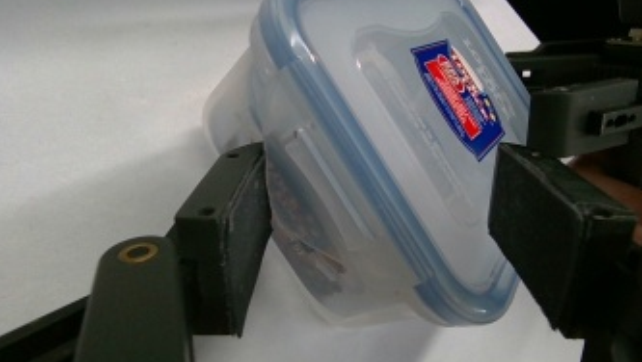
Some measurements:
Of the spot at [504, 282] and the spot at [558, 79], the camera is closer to the spot at [504, 282].
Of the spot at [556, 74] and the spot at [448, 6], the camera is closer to the spot at [448, 6].
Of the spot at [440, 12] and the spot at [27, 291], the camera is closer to the spot at [27, 291].
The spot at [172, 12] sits 14.8cm from the camera.
